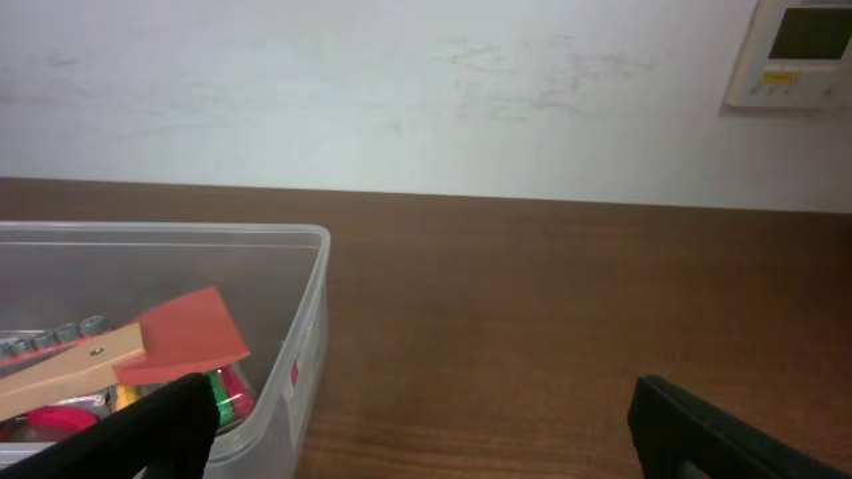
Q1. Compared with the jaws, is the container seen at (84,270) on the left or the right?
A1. left

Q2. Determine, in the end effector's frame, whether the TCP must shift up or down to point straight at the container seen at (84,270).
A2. down

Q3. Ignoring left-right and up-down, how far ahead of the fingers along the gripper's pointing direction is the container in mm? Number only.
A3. 218

